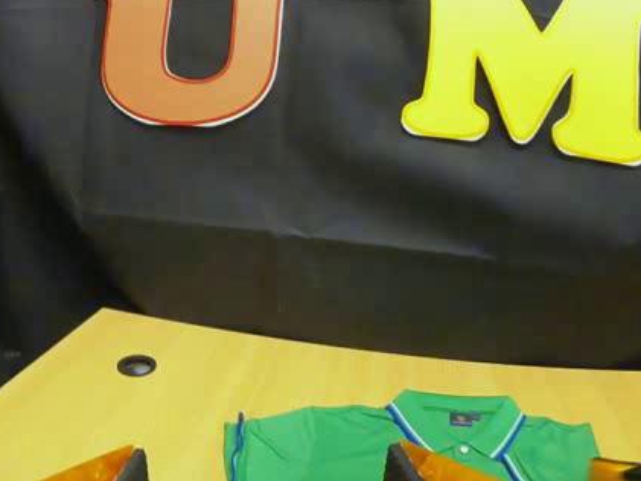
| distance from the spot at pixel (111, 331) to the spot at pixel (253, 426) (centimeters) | 31 |
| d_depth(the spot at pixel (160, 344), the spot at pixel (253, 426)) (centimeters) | 16 |
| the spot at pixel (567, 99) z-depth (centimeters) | 56 |
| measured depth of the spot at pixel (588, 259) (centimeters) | 60 |
